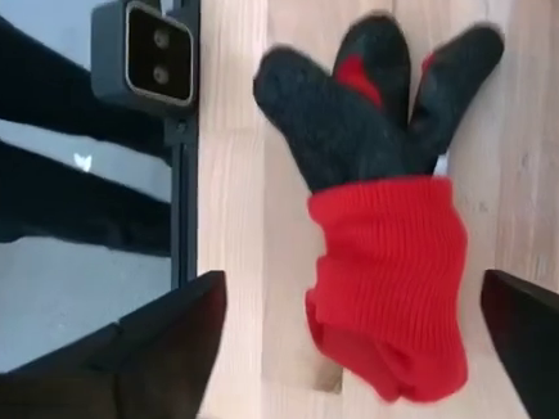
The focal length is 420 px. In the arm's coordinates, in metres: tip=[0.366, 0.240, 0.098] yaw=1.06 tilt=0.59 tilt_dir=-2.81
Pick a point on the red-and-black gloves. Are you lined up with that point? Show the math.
Red-and-black gloves: at (387, 265)
Where the gripper would land: (393, 273)
Error right in the picture ≈ -0.001 m
Error up in the picture ≈ 0.003 m
Picture right, in the arm's axes = (cos(yaw), sin(yaw)) = (cos(1.06), sin(1.06)) = (0.489, 0.872)
Picture up, in the arm's axes = (-sin(yaw), cos(yaw)) = (-0.872, 0.489)
Move = error right × picture right + error up × picture up = -0.001 × (0.489, 0.872) + 0.003 × (-0.872, 0.489) = (-0.003, 0.001) m
Goal = tip + move = (0.366, 0.240) + (-0.003, 0.001) = (0.363, 0.241) m
Length of the move = √((-0.003)² + 0.001²) = 0.003 m
Lined up (within 0.02 m)? 0.003 < 0.02, so yes
